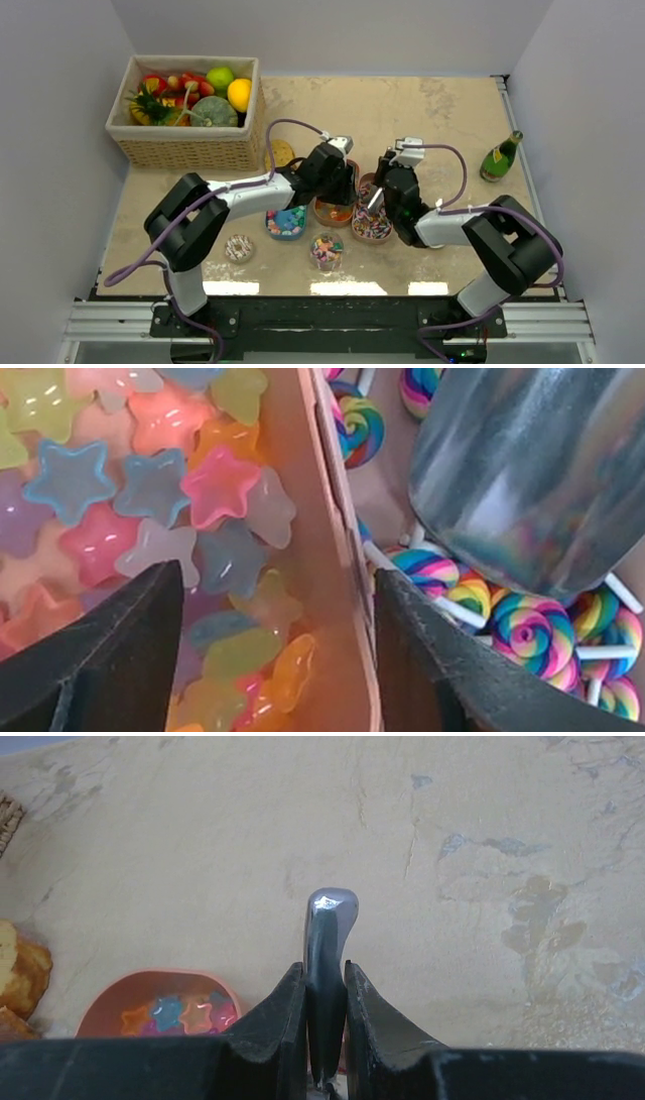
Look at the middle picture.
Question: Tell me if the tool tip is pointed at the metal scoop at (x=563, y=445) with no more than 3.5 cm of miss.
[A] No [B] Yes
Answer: A

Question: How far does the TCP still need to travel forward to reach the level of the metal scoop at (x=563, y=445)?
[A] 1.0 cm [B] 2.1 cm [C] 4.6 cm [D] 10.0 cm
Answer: B

